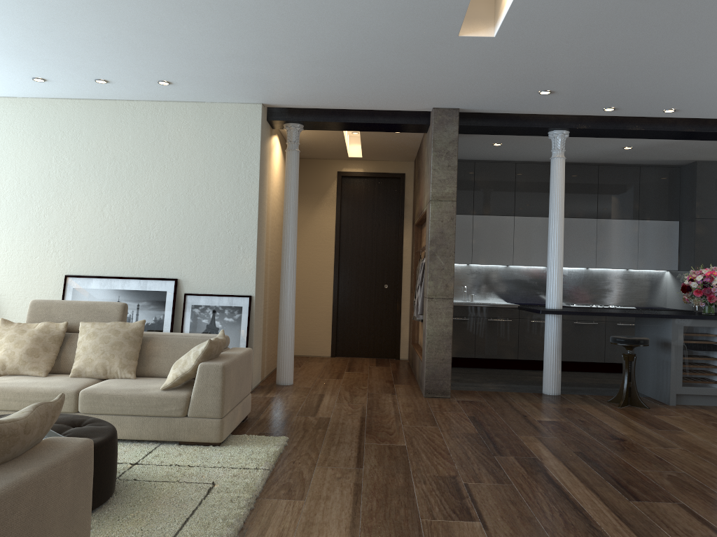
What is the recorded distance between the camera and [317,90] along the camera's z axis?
5.97 metres

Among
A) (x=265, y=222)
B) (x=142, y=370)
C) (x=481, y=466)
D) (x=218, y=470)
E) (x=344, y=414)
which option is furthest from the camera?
(x=265, y=222)

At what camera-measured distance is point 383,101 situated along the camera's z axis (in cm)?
625

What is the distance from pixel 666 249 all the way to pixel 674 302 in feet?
2.60

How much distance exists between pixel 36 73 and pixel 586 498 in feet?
18.7

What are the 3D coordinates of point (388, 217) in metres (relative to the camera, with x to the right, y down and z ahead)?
(0.45, -0.77, 9.44)

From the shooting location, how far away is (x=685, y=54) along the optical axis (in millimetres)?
4758

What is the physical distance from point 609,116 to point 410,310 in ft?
12.6

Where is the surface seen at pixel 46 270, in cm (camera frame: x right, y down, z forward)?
(-327, 2, 651)

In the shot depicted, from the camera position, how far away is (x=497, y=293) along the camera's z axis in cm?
942

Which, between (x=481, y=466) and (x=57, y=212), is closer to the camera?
(x=481, y=466)

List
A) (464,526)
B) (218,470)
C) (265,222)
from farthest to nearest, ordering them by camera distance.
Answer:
1. (265,222)
2. (218,470)
3. (464,526)

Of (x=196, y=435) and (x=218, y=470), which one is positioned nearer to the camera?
(x=218, y=470)

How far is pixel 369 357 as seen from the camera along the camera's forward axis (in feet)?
31.1

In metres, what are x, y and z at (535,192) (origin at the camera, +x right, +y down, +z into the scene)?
(2.59, -1.11, 9.06)

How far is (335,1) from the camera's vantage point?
13.2ft

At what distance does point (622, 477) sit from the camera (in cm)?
390

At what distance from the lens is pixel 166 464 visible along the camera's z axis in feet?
12.5

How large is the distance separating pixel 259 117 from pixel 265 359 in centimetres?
274

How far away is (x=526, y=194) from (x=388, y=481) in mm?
6294

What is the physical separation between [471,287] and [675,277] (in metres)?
2.95

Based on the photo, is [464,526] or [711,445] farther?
[711,445]

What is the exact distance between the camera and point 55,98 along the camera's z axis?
6.53 metres
